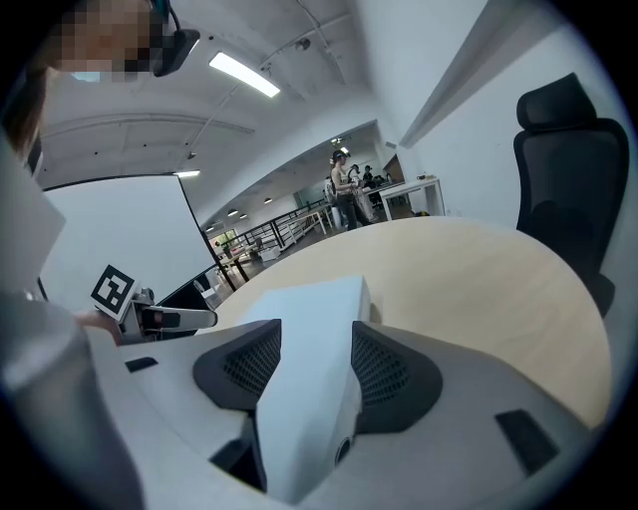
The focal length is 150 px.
* **distance camera to the folder near <309, 329> (cm):** 19.6
* **range to the point at <455, 238> (cm):** 32.8
* **deeper of the point at <413, 295> and the point at <257, 163>:** point at <257, 163>
* **lens-to-point at <274, 256> distance (cm):** 402.4
* **camera-to-point at <355, 270> distance (cm):** 41.4
* **dist the folder near <309, 329> to the point at <274, 256> (cm):** 397.8
* **more distant: the point at <253, 170> or the point at <269, 304>:** point at <253, 170>
